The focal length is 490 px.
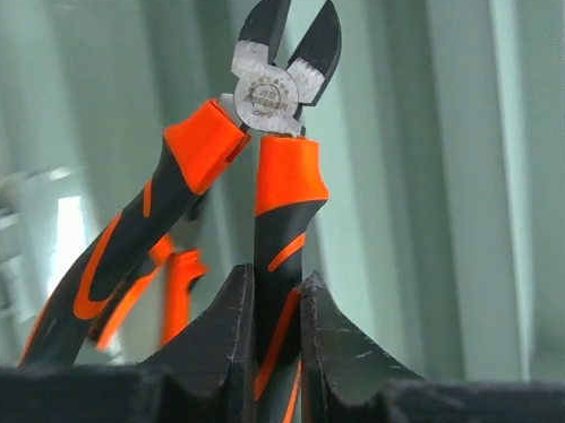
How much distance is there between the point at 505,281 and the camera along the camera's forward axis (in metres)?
0.337

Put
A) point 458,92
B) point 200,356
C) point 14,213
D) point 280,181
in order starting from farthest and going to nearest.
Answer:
point 458,92, point 14,213, point 280,181, point 200,356

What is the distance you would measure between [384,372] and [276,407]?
0.056 metres

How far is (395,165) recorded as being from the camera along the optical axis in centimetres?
40.6

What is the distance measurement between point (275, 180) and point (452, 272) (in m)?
0.304

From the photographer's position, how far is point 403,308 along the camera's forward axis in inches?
16.51

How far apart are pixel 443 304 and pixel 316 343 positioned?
1.157 ft

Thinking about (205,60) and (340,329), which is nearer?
(340,329)

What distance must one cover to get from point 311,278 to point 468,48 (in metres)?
0.260

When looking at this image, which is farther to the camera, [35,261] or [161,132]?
[161,132]

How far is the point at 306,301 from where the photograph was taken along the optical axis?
11.4 cm

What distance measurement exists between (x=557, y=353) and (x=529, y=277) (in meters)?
0.080

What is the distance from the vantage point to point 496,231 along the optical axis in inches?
13.19

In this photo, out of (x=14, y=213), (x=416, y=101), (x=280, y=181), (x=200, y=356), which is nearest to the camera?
(x=200, y=356)

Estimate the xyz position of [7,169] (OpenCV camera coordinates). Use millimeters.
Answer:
(-176, -27, 310)

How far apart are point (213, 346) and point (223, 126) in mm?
66

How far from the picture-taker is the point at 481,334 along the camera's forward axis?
362 mm

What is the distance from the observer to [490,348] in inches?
14.15

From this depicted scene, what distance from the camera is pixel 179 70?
1.342ft

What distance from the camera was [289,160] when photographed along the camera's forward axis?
5.18 inches

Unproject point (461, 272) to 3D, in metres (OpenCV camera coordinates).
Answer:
(0.133, 0.045, 0.364)

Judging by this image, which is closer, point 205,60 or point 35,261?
point 35,261

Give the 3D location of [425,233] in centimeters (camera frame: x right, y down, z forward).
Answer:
(11.9, 1.9, 41.0)
